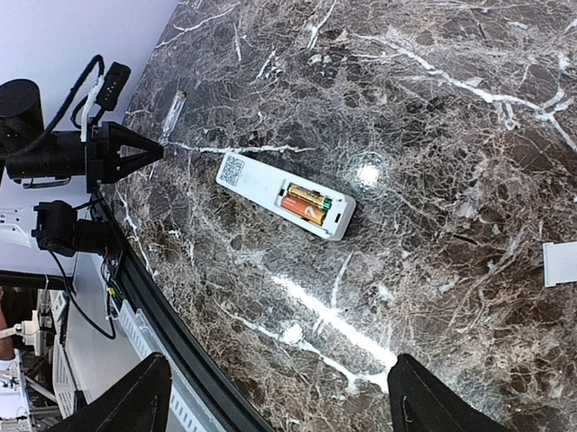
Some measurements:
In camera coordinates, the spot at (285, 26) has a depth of 315 mm.
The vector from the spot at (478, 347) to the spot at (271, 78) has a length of 312 mm.
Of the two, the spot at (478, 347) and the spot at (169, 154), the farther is the spot at (169, 154).
